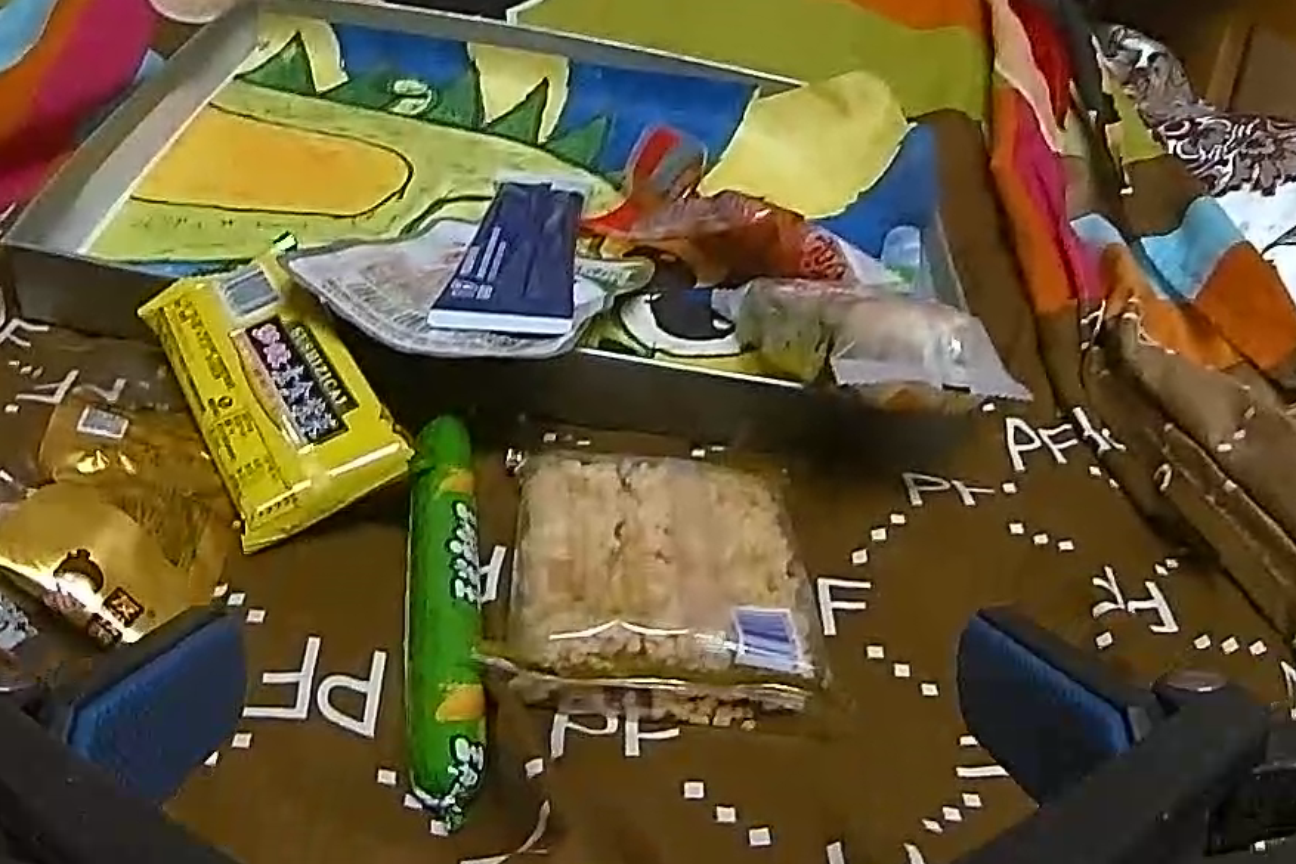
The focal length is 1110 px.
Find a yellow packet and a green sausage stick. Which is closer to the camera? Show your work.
Yellow packet: at (280, 405), depth ~ 31.1 cm
Green sausage stick: at (445, 619), depth ~ 26.3 cm
Depths: 26.3 < 31.1
Closer to the camera: green sausage stick
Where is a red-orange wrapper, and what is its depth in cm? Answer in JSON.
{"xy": [738, 228], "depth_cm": 42.9}
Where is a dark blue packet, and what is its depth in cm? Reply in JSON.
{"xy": [509, 257], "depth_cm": 39.0}
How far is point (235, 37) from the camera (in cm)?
54.3
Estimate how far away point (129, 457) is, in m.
0.29
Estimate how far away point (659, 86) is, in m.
0.56
